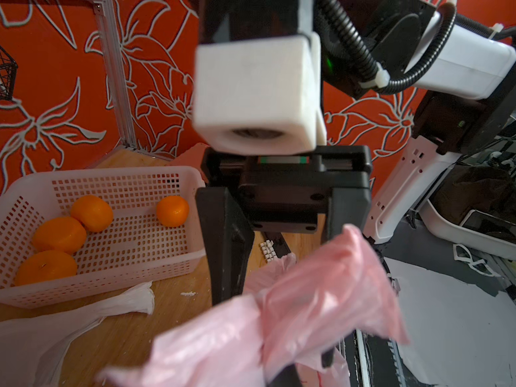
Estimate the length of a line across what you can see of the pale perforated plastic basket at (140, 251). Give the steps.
Physical size ~ 25.1 cm
Edges: (69, 170), (78, 297)
Size in the image = sqrt((78 - 69)**2 + (297 - 170)**2) = 127 px
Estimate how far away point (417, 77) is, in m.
0.189
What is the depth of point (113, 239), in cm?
49.3
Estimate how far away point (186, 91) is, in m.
0.695
